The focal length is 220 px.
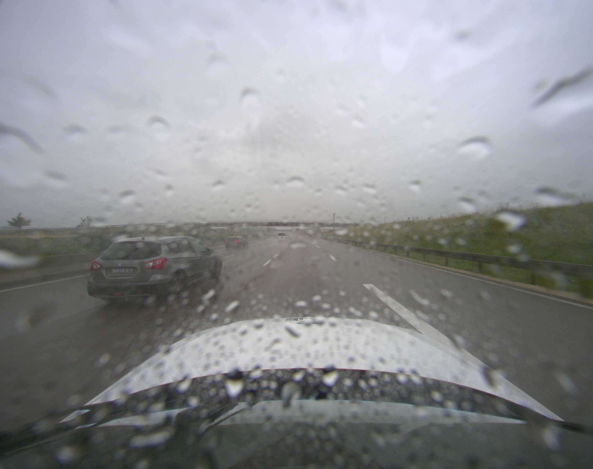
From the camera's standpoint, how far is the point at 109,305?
3.34m

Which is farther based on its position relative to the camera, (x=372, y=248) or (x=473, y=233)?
(x=372, y=248)

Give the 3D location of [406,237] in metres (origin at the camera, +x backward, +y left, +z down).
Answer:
(-24.22, -11.58, 0.41)

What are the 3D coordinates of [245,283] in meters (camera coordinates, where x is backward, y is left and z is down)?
(-6.86, 1.69, 1.54)

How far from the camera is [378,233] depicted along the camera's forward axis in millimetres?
33699

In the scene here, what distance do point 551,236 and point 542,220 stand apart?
1976 mm

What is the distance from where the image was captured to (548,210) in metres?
12.6

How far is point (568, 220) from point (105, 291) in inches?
678

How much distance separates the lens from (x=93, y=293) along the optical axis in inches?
126

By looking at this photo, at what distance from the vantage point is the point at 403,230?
2763cm

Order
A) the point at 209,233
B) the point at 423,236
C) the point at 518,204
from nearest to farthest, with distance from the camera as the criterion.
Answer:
the point at 518,204 < the point at 423,236 < the point at 209,233

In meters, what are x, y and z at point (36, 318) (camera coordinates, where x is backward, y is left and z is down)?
(-2.87, 3.42, 1.08)

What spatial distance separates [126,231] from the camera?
1412cm

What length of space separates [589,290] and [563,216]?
769cm

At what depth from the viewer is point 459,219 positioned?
18827 mm

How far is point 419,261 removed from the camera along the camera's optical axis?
39.4 ft

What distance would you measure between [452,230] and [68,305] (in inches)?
842

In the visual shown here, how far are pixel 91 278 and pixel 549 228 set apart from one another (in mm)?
17062

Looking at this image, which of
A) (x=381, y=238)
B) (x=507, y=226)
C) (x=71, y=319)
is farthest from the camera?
(x=381, y=238)

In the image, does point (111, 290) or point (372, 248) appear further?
point (372, 248)

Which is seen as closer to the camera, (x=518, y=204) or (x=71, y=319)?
(x=71, y=319)

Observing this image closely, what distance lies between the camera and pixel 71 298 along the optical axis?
307 centimetres

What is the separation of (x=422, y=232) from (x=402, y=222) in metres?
8.26
